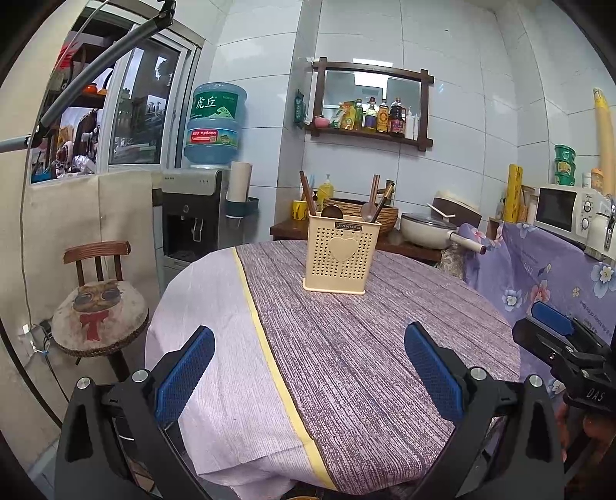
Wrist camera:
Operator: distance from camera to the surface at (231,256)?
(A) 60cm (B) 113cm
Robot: A
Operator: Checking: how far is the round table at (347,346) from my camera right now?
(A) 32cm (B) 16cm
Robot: A
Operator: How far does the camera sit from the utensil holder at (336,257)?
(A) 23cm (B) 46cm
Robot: B
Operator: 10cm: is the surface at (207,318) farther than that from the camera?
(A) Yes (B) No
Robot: A
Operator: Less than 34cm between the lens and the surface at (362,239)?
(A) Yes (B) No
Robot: B
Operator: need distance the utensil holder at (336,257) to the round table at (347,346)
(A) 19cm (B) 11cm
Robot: A
